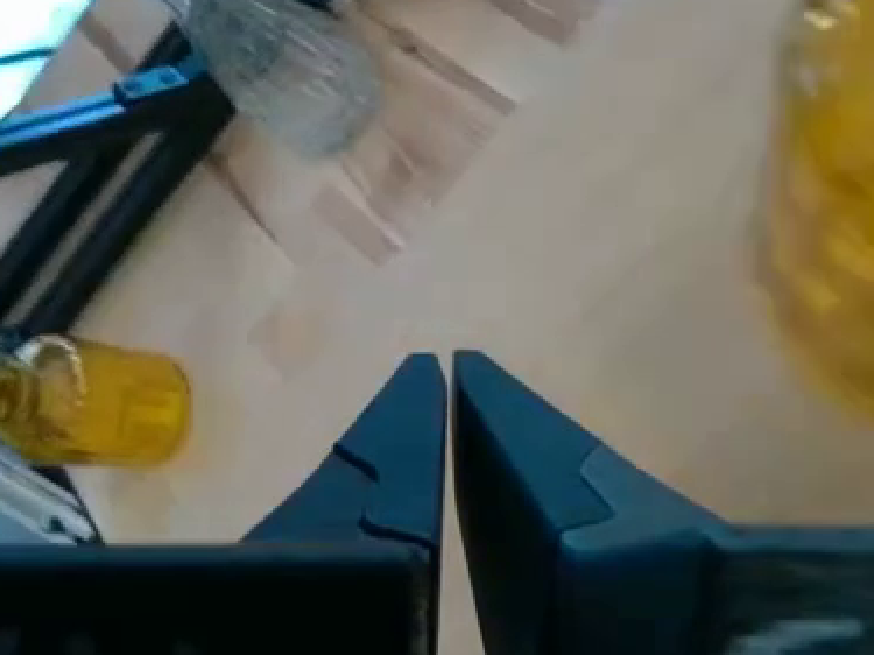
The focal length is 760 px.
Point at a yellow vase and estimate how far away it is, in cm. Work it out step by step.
Pixel: (78, 406)
Endpoints: (76, 463), (80, 342)
Size in pixels = √((80 - 76)² + (463 - 342)²) = 121 px
Real size ≈ 5.9 cm
Distance = focal length · real size / size in pixels = 760 · 5.9 / 121 = 37.1 cm
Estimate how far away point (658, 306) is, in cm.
16.4
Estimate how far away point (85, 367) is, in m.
0.357
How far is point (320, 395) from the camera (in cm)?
37.0
